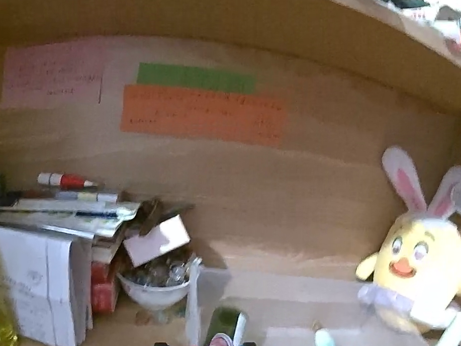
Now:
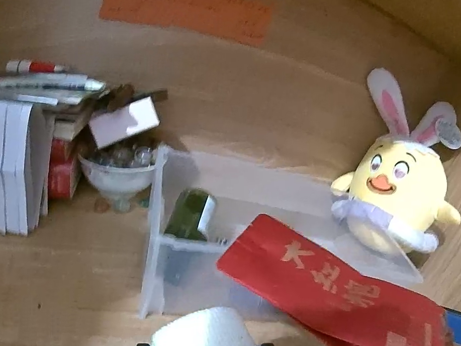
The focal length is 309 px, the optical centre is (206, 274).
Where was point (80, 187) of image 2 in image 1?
[121, 300]
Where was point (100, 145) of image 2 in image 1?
[136, 263]
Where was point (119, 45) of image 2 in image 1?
[144, 157]
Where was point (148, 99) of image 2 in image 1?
[177, 218]
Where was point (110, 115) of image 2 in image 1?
[143, 236]
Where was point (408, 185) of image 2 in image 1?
[428, 265]
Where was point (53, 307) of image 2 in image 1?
out of view
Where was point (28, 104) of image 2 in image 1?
[67, 240]
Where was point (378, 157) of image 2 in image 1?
[398, 240]
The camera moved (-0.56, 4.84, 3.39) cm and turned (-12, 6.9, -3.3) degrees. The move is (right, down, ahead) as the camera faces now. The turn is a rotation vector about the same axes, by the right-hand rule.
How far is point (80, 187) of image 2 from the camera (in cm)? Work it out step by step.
Same point in image 1: (121, 300)
Lens distortion: too large to triangulate
Depth ~ 35.4 cm
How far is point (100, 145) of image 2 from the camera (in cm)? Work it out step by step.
Same point in image 1: (136, 263)
Lens distortion: too large to triangulate
Depth ~ 30.0 cm
